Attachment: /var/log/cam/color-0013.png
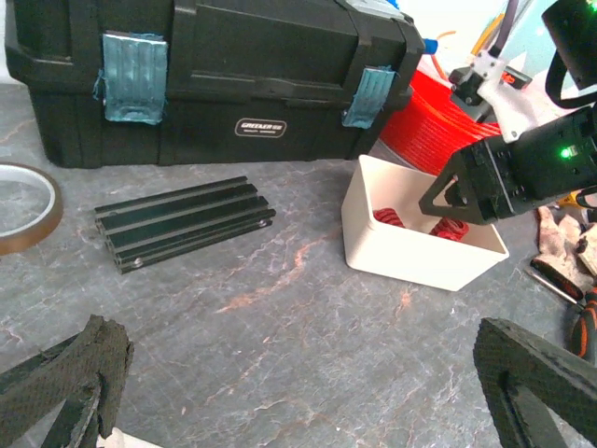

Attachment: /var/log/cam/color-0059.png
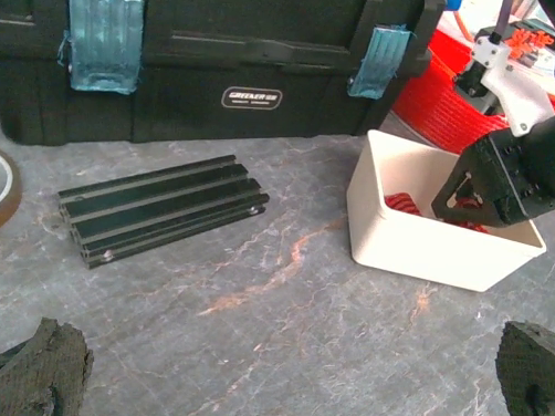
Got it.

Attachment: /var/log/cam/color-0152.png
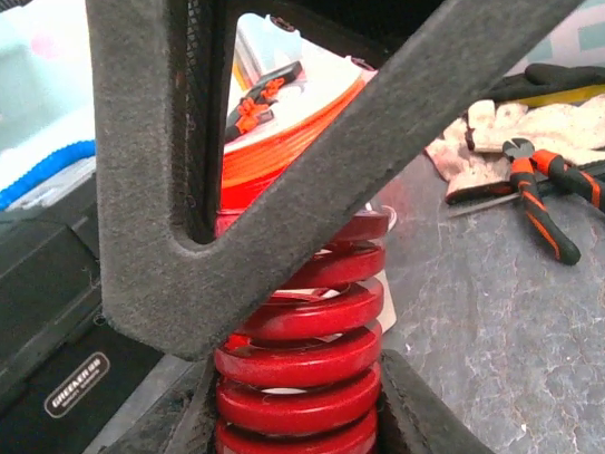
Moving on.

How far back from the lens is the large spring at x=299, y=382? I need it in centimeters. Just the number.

6.8

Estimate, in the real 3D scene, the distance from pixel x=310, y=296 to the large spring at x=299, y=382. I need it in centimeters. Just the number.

1.4

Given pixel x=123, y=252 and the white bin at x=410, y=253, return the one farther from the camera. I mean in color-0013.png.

white bin at x=410, y=253

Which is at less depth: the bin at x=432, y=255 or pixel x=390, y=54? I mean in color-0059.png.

bin at x=432, y=255

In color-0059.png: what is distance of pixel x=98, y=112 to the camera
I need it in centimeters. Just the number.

36.1

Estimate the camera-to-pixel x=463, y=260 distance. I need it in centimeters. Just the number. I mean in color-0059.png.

34.7

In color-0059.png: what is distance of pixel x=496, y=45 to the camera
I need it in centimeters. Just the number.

31.0

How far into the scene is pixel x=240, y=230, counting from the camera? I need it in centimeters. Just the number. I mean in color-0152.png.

5.4

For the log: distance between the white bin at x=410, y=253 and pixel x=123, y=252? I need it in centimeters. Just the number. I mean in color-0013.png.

24.6

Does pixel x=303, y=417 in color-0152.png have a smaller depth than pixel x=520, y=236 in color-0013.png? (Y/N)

Y

